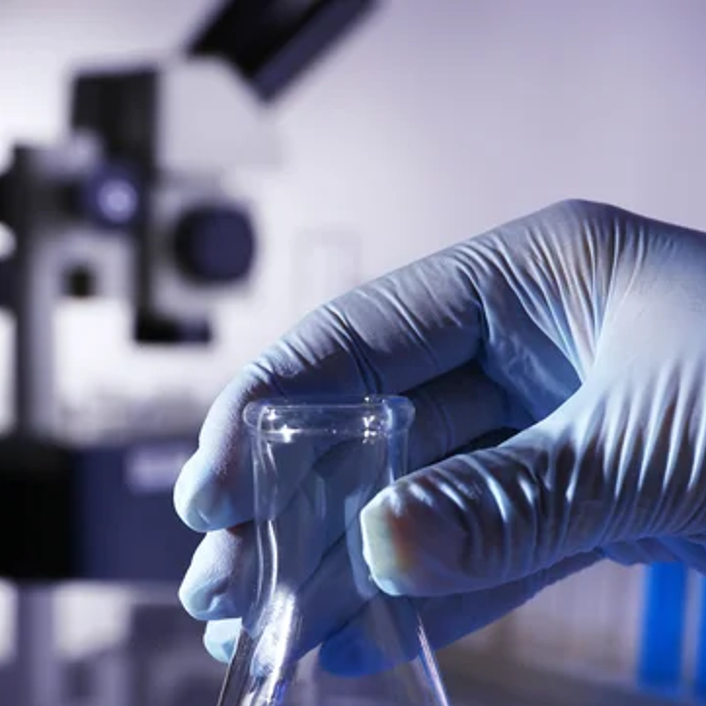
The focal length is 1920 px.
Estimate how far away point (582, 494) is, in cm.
40.6
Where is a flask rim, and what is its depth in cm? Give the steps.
Position in the image: (328, 416)
Edges: (242, 418), (412, 416)
Apparent size = sqrt((412 - 242)**2 + (418 - 416)**2) = 170 px
True size ~ 3.2 cm
Distance from the camera = focal length * true size / apparent size = 1920 * 3.2 / 170 = 36.1 cm
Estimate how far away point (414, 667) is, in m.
0.39
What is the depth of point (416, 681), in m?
0.39
